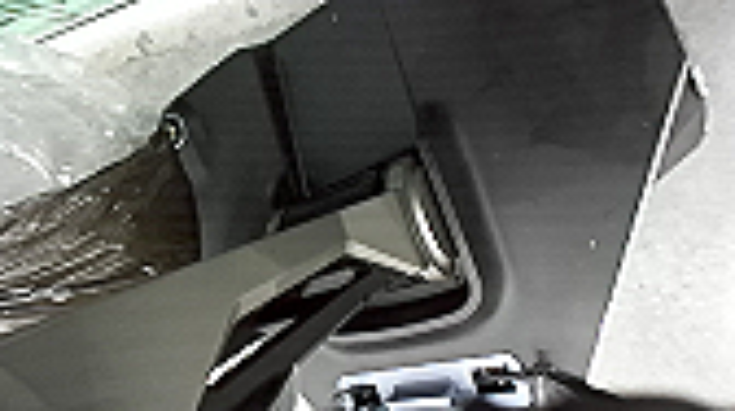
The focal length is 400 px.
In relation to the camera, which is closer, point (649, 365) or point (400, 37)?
point (400, 37)

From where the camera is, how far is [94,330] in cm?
14.5

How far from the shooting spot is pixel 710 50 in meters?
0.542

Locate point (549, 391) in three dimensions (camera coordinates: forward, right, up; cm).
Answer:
(10.8, 5.0, -5.1)

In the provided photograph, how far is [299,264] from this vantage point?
0.262 metres

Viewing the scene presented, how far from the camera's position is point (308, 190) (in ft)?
1.854

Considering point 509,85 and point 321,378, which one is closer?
point 509,85

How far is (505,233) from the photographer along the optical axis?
0.447m

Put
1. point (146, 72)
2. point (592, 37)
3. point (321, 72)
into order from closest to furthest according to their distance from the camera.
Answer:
point (592, 37) < point (321, 72) < point (146, 72)

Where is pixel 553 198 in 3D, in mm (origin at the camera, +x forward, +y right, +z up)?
(430, 203, 7)

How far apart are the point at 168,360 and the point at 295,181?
41.2 cm

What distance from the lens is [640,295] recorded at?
0.623 metres

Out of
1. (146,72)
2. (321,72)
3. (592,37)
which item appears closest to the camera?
(592,37)

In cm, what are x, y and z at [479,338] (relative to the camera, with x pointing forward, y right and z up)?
(46.5, 13.2, -15.7)

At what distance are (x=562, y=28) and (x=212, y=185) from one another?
493 millimetres

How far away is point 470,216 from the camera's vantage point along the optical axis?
17.98 inches

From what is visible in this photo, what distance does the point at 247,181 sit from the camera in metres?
0.572

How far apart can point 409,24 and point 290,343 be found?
39.0 centimetres

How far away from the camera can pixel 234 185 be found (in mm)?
578

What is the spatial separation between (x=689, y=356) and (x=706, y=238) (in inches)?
7.36

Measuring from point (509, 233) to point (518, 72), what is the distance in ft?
0.588

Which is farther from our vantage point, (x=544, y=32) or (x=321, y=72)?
(x=321, y=72)

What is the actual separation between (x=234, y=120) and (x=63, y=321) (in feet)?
1.556
